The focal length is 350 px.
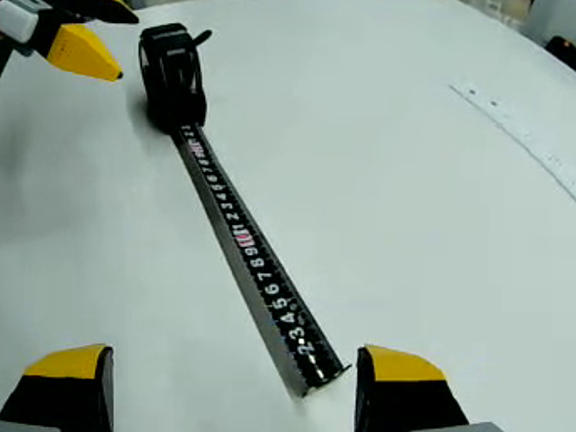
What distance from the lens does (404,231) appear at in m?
0.251

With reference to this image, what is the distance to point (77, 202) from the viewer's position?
0.235m

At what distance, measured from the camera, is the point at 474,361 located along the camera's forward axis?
0.619 ft

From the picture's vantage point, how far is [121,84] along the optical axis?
34.9cm

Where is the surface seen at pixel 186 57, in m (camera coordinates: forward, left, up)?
(0.261, 0.082, 0.130)

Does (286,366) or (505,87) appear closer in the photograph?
(286,366)

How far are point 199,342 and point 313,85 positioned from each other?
0.294m

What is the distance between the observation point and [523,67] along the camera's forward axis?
0.534 meters

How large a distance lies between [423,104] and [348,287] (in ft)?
0.849

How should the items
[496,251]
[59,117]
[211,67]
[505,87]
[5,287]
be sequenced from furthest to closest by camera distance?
[505,87] > [211,67] > [59,117] > [496,251] > [5,287]

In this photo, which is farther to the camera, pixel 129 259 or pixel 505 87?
pixel 505 87

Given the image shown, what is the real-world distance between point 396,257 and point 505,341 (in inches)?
4.00

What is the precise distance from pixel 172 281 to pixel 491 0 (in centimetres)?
568.8

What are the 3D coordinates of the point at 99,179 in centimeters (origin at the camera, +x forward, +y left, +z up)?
(25.2, 14.9, 2.7)

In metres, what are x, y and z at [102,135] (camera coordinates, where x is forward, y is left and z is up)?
(0.287, 0.170, 0.072)

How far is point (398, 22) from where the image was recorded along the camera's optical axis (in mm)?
572

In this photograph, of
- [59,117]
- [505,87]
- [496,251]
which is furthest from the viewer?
[505,87]

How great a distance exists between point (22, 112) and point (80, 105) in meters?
0.080

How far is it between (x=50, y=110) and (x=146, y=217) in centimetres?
20.7

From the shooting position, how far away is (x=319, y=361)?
0.172m

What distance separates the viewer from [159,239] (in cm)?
22.3

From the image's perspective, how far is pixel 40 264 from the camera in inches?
7.70

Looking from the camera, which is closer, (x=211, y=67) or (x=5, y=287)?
(x=5, y=287)
